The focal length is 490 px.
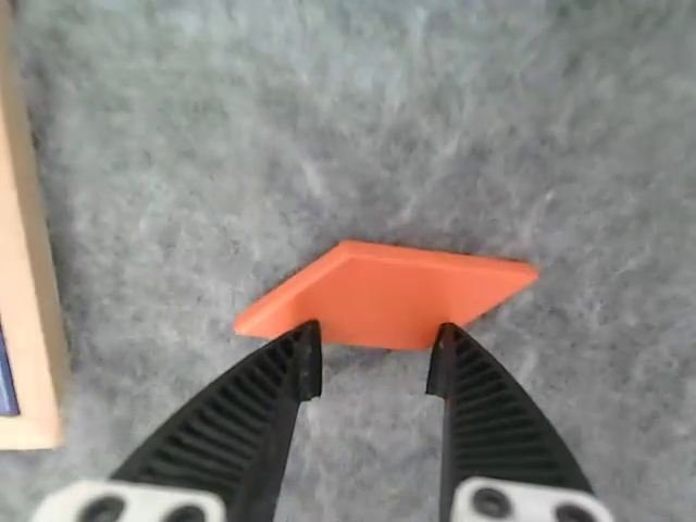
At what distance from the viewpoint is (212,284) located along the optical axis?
0.421 feet

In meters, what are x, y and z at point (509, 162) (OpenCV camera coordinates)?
(0.040, -0.022, 0.120)

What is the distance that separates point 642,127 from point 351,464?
0.116 m

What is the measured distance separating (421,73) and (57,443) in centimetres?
13.1

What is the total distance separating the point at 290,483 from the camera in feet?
0.468

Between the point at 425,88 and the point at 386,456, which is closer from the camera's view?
the point at 425,88

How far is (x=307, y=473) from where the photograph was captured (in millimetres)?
142

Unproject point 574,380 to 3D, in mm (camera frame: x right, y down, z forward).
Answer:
(63, 34, 134)

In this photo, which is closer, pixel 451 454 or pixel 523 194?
pixel 451 454

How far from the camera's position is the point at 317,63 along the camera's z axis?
11.4 centimetres

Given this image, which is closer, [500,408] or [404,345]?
[500,408]

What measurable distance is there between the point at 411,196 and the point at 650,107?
0.059m

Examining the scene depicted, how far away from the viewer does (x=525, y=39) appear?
0.371 feet

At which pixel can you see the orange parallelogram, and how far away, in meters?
(386, 297), 0.122 meters

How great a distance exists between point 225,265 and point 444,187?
0.192 ft

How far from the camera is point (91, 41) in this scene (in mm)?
112

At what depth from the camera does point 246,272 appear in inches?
5.02

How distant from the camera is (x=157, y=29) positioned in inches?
4.40
